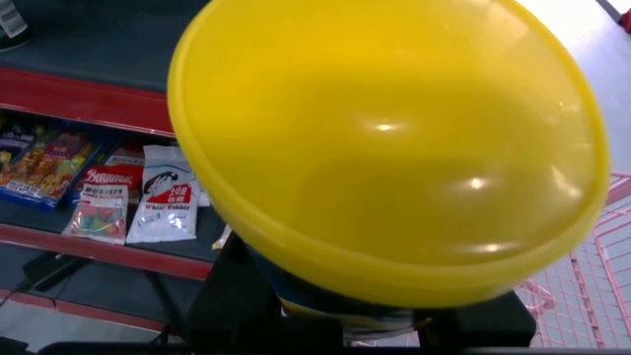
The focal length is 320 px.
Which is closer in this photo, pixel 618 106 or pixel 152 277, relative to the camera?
pixel 152 277

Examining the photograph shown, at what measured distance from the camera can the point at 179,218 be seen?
2.150 feet

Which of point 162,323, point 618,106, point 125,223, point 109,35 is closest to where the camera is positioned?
point 109,35

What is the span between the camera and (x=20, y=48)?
1.085ft

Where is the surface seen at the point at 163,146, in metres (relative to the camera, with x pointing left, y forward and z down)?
(0.333, 0.724, -0.071)

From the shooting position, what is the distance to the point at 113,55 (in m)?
0.332

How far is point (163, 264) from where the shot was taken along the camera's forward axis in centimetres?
65.1

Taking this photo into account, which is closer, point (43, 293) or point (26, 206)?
point (26, 206)

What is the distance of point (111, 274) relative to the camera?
997 millimetres

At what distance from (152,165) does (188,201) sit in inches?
4.88

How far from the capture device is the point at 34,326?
960 mm

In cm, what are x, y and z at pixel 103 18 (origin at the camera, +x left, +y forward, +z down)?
(24.5, 37.9, -18.9)

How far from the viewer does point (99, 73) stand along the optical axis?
312 mm

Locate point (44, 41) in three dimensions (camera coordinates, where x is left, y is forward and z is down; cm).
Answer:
(28.2, 34.2, -14.5)

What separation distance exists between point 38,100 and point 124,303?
0.829 meters

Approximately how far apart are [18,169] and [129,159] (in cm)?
22.7

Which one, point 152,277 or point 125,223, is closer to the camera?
point 125,223

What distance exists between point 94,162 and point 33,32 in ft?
1.430

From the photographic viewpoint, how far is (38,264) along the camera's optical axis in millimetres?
975

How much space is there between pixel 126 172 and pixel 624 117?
2.451 metres

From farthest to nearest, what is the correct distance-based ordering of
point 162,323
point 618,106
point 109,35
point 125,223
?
point 618,106
point 162,323
point 125,223
point 109,35

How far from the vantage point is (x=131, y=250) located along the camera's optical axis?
2.111ft

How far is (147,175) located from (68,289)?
1.921 ft
